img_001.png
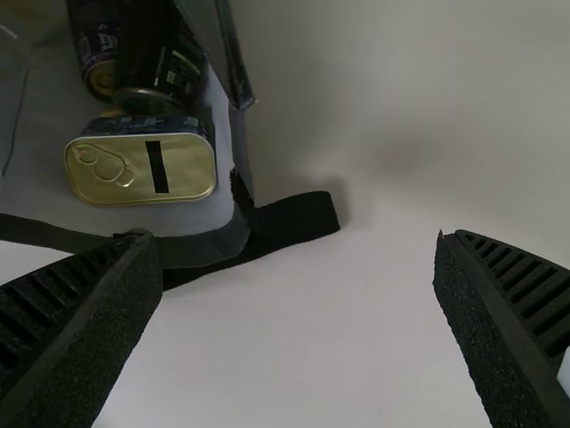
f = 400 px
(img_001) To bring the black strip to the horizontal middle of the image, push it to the right.
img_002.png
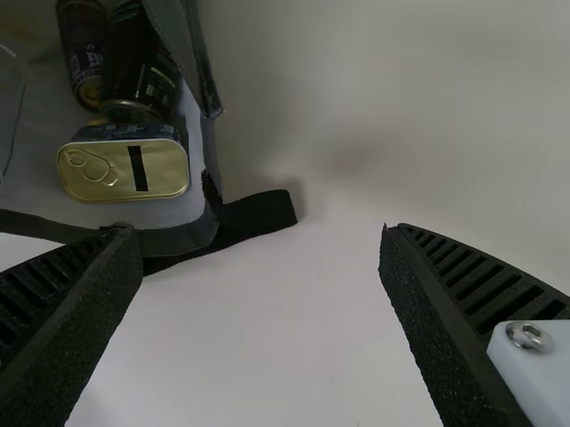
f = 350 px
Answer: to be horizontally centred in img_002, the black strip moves right.
